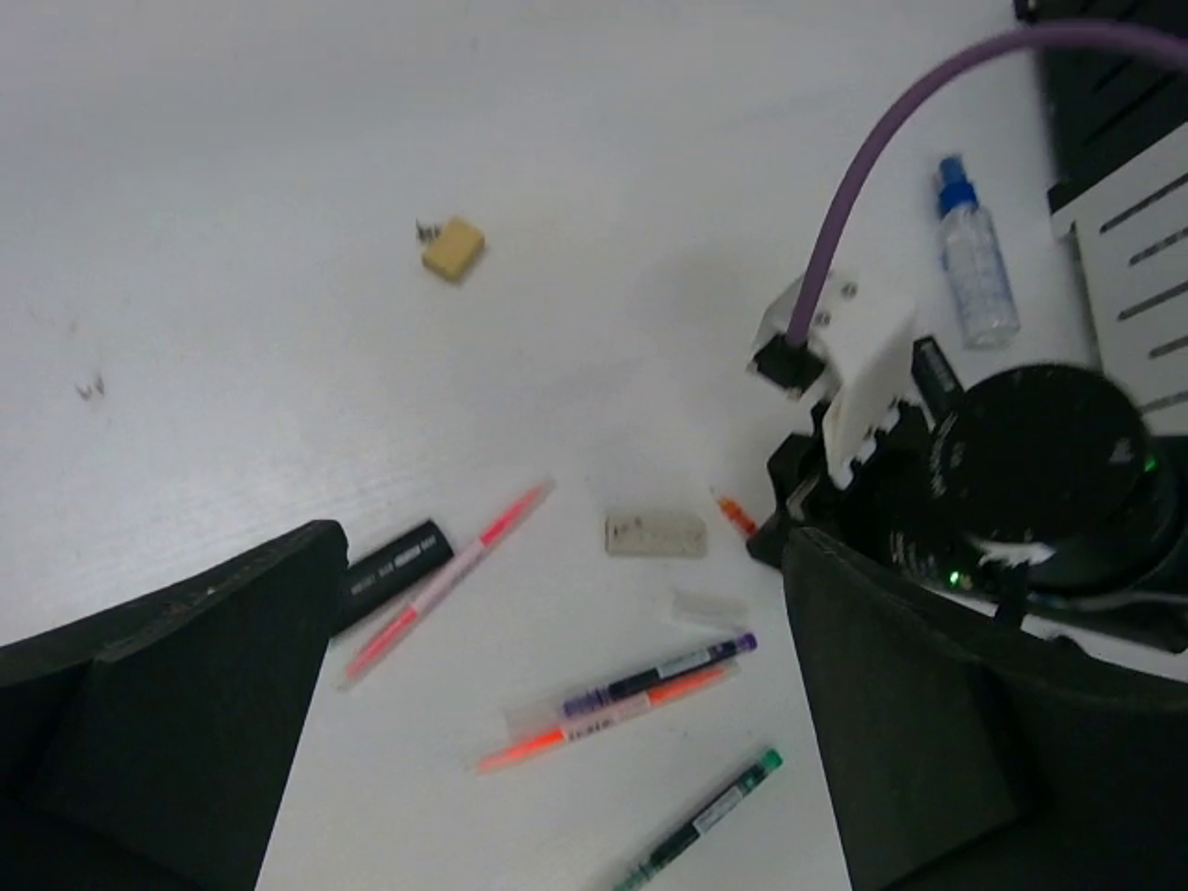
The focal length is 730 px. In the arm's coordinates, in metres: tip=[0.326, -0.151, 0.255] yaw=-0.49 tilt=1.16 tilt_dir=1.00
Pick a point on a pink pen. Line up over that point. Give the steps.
Pink pen: pixel (468, 557)
Spot straight below the gripper: (488, 612)
Error right in the picture: about -0.012 m
Error up in the picture: about 0.027 m
Picture right, in the arm's axes = (cos(yaw), sin(yaw)) = (cos(-0.49), sin(-0.49)) = (0.882, -0.471)
Picture up, in the arm's axes = (-sin(yaw), cos(yaw)) = (0.471, 0.882)
Move = error right * picture right + error up * picture up = -0.012 * (0.882, -0.471) + 0.027 * (0.471, 0.882) = (0.002, 0.029) m
Target = tip + move = (0.326, -0.151) + (0.002, 0.029) = (0.328, -0.122) m
Length of the move = sqrt(0.002^2 + 0.029^2) = 0.029 m
Lined up before moving (within 0.02 m)? 0.029 >= 0.02, so no
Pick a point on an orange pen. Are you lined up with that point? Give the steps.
Orange pen: pixel (624, 710)
Spot straight below the gripper: (488, 612)
Error right in the picture: about 0.072 m
Error up in the picture: about -0.049 m
Picture right, in the arm's axes = (cos(yaw), sin(yaw)) = (cos(-0.49), sin(-0.49)) = (0.882, -0.471)
Picture up, in the arm's axes = (-sin(yaw), cos(yaw)) = (0.471, 0.882)
Move = error right * picture right + error up * picture up = 0.072 * (0.882, -0.471) + (-0.049) * (0.471, 0.882) = (0.040, -0.077) m
Target = tip + move = (0.326, -0.151) + (0.040, -0.077) = (0.366, -0.228) m
Length of the move = sqrt(0.040^2 + (-0.077)^2) = 0.087 m
Lined up (within 0.02 m)? 0.087 >= 0.02, so no
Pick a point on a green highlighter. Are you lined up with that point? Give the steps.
Green highlighter: pixel (745, 784)
Spot straight below the gripper: (488, 612)
Error right in the picture: about 0.136 m
Error up in the picture: about -0.086 m
Picture right, in the arm's axes = (cos(yaw), sin(yaw)) = (cos(-0.49), sin(-0.49)) = (0.882, -0.471)
Picture up, in the arm's axes = (-sin(yaw), cos(yaw)) = (0.471, 0.882)
Move = error right * picture right + error up * picture up = 0.136 * (0.882, -0.471) + (-0.086) * (0.471, 0.882) = (0.079, -0.140) m
Target = tip + move = (0.326, -0.151) + (0.079, -0.140) = (0.405, -0.291) m
Length of the move = sqrt(0.079^2 + (-0.140)^2) = 0.161 m
Lined up (within 0.02 m)? 0.161 >= 0.02, so no
